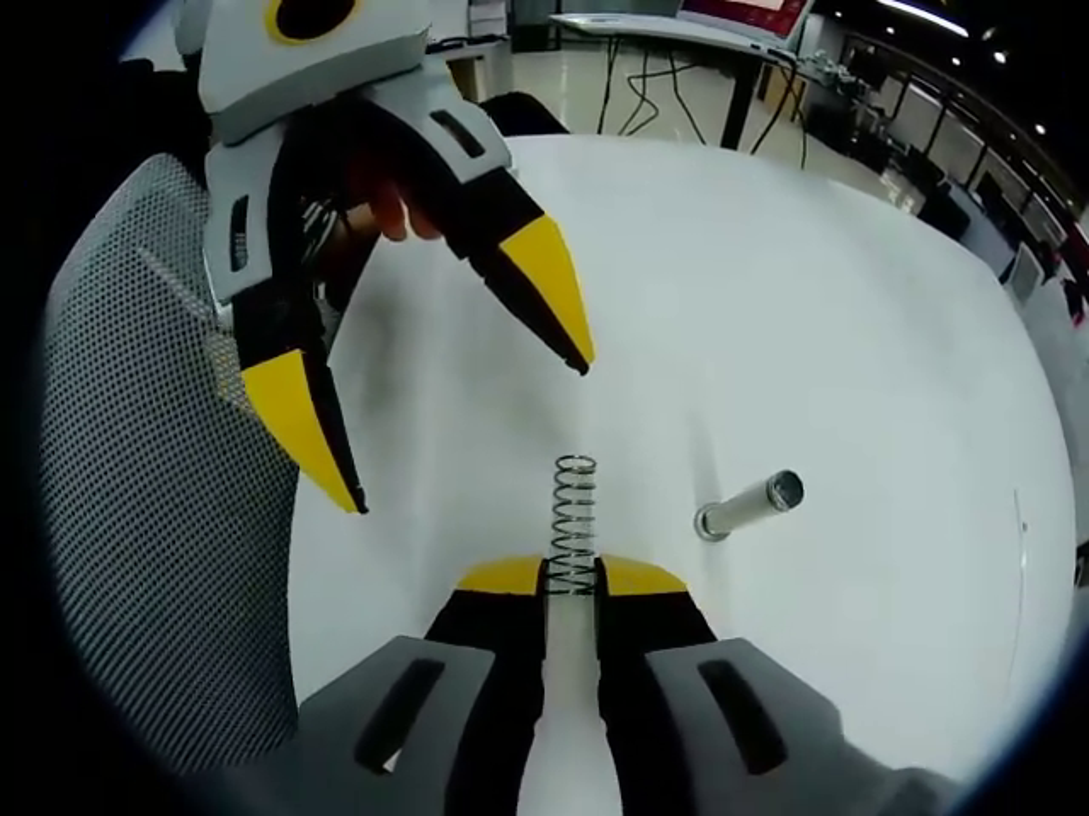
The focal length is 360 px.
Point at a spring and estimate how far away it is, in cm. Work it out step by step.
Location: (572, 493)
Opposite edges: (552, 525), (593, 525)
Span in pixels = 593 − 552 = 41 px
Actual span ≈ 1.6 cm
Distance from the camera = focal length × actual span / span in pixels = 360 × 1.6 / 41 = 14.0 cm
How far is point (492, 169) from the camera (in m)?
0.096
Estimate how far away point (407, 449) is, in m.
0.155
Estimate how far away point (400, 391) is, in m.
0.169
